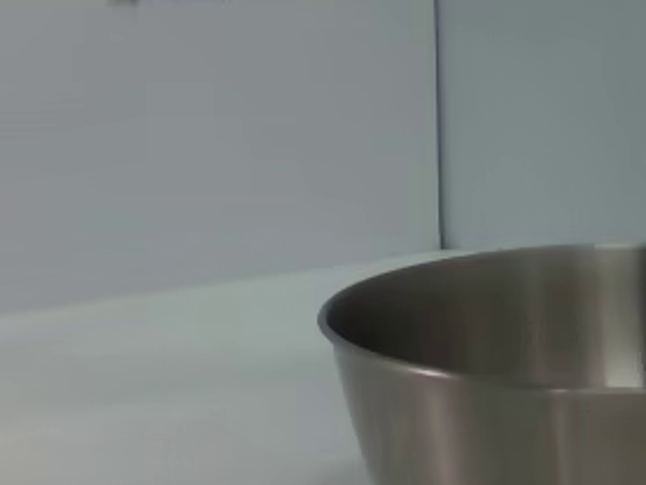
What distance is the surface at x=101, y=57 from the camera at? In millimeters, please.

Approx. 940 mm.

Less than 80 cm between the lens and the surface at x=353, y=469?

Yes.

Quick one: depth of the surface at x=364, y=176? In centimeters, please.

Approx. 105.1 cm.

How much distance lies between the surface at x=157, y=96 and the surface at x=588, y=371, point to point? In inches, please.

Approx. 19.7 in.

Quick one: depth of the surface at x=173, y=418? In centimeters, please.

Approx. 67.4 cm.

